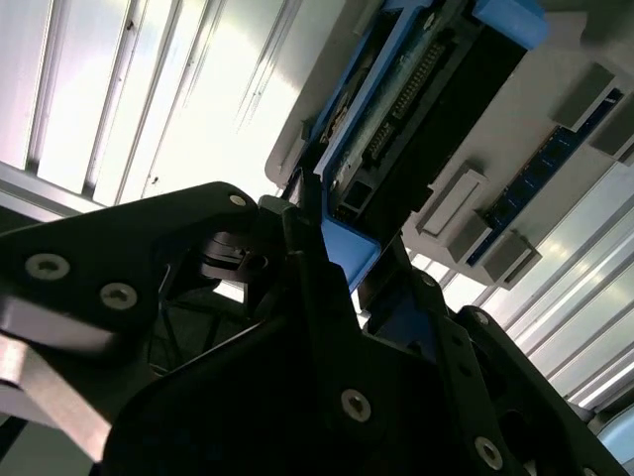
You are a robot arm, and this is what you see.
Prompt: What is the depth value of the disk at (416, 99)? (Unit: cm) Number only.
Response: 10.3

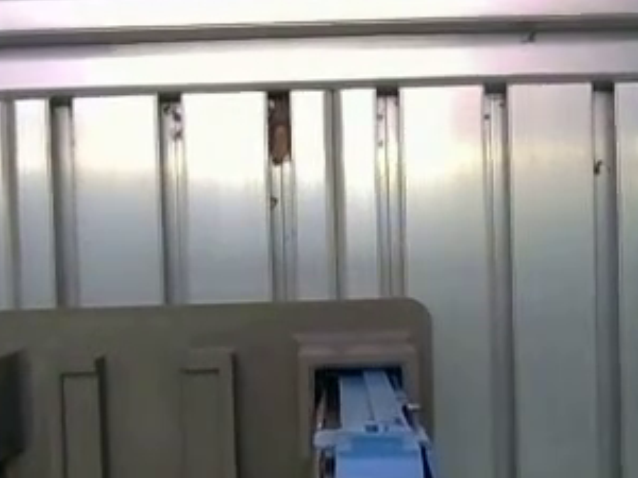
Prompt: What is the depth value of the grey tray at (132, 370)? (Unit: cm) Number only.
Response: 30.1

